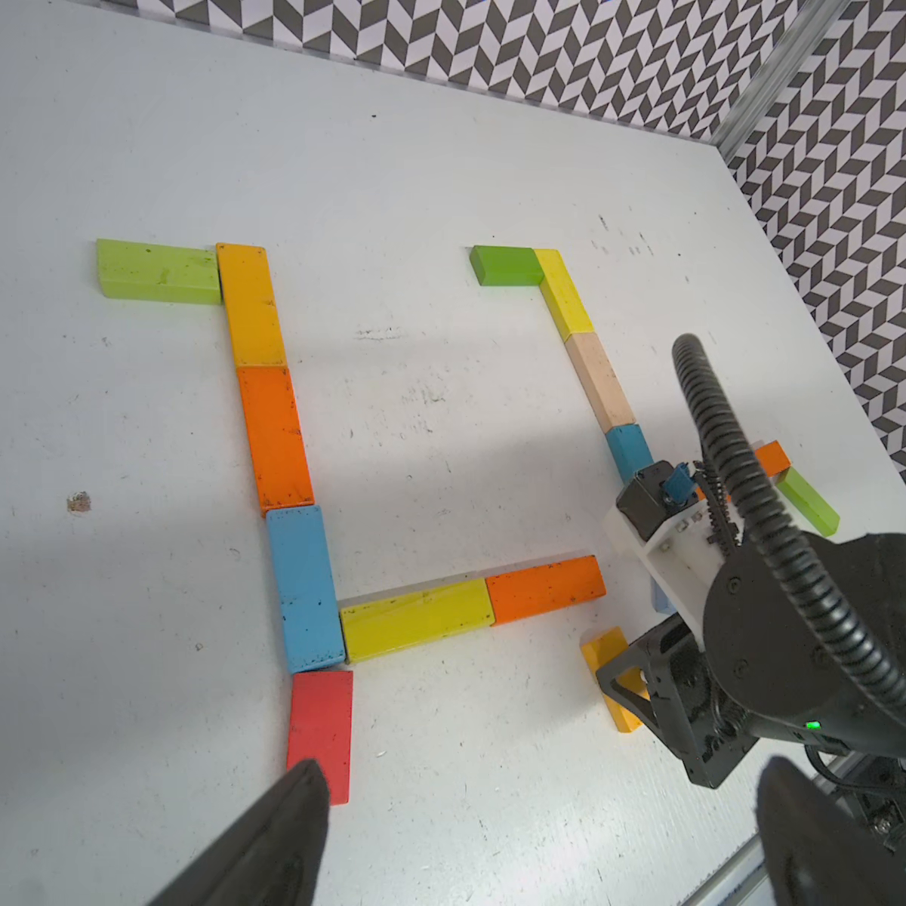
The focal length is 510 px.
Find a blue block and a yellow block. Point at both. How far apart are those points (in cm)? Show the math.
Blue block: at (298, 530), depth ≈ 29.2 cm
Yellow block: at (404, 620), depth ≈ 30.0 cm
Offset in the image plane ≈ 7.8 cm
Depth offset = 30.0 - 29.2 = 0.8 cm
Total distance = √(offset in the image plane² + depth offset²) = √(7.8² + 0.8²) = 7.8 cm
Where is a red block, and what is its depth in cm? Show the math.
Pixel: (318, 738)
Edge pixels: (289, 735), (350, 737)
Apparent span = √((350 - 289)² + (737 - 735)²) = 61 px
True span ≈ 3.0 cm
Depth = focal length · true span / apparent span = 510 · 3.0 / 61 = 25.1 cm
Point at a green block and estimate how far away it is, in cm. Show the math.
Pixel: (142, 272)
Edge pixels: (157, 301), (161, 245)
Apparent span = √((161 - 157)² + (301 - 245)²) = 56 px
True span ≈ 3.5 cm
Depth = focal length · true span / apparent span = 510 · 3.5 / 56 = 31.9 cm
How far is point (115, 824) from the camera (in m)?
0.224
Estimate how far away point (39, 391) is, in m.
0.273
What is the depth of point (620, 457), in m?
0.427
